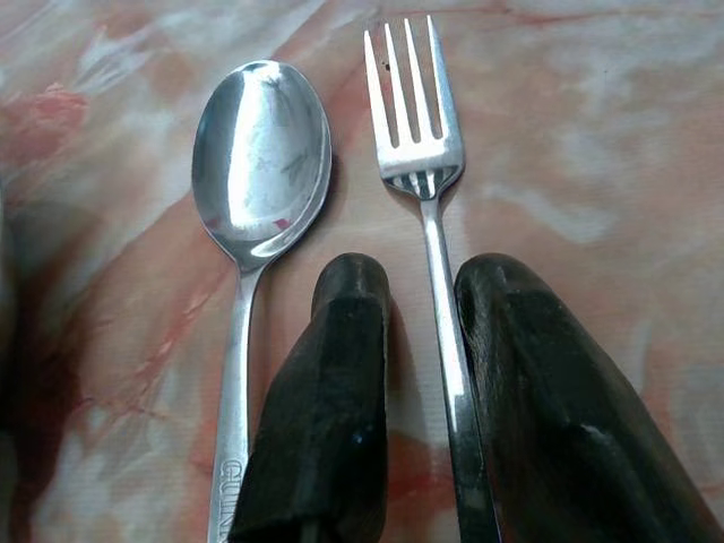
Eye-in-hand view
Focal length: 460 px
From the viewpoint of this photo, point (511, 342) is 6.9 centimetres away.
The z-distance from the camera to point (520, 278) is 9.0 centimetres.
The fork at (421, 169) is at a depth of 11.5 centimetres.
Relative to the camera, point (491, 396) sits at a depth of 8.1 centimetres.
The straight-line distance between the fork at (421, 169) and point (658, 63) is 6.9 centimetres.
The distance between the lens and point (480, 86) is 12.9 centimetres.
